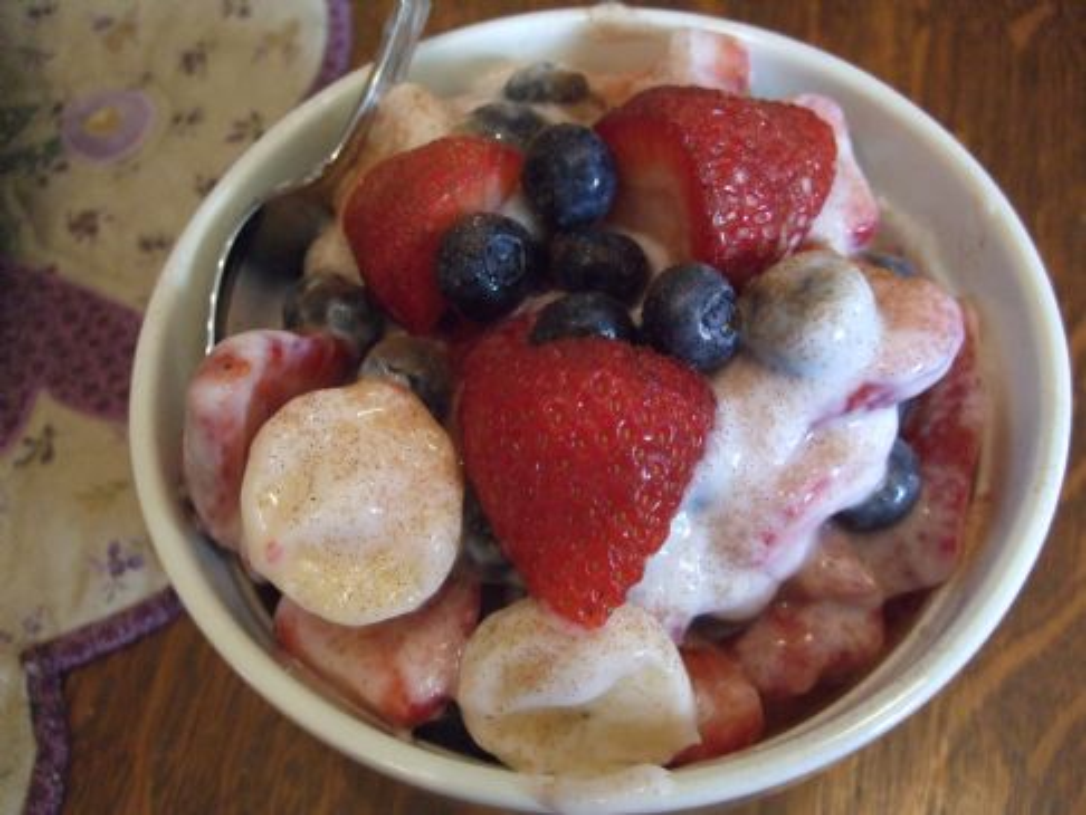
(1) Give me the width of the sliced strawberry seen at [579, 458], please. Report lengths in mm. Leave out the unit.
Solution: 34
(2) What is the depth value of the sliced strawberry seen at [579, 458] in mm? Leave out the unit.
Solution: 205
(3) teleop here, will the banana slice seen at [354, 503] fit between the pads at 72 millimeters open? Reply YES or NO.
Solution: YES
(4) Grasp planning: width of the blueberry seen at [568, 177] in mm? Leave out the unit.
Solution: 12
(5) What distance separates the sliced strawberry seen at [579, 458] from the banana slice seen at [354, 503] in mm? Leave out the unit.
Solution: 28
